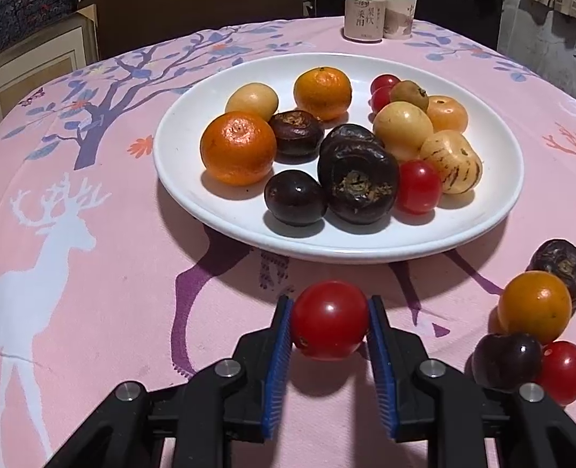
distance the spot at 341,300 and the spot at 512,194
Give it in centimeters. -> 12.3 centimeters
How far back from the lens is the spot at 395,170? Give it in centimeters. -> 16.1 centimeters
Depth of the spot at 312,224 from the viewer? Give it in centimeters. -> 17.0 centimeters
